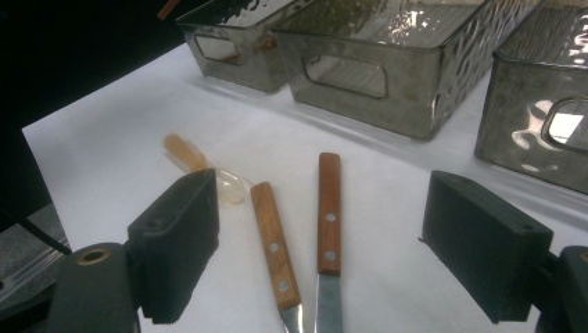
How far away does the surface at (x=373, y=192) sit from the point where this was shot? It's about 8.4 in away.
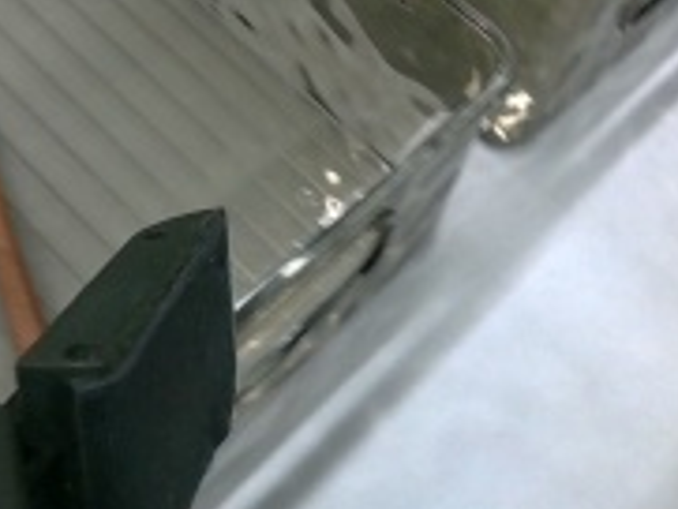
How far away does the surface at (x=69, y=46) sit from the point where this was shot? It's about 9.3 in away.
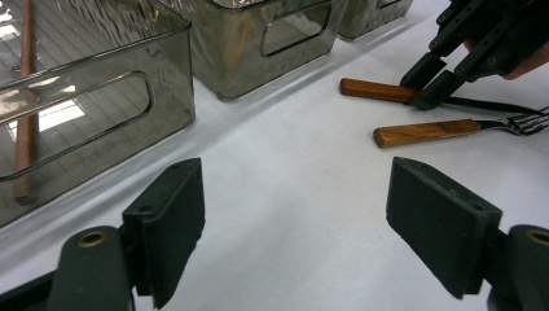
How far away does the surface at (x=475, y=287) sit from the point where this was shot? It's about 2.8 in away.
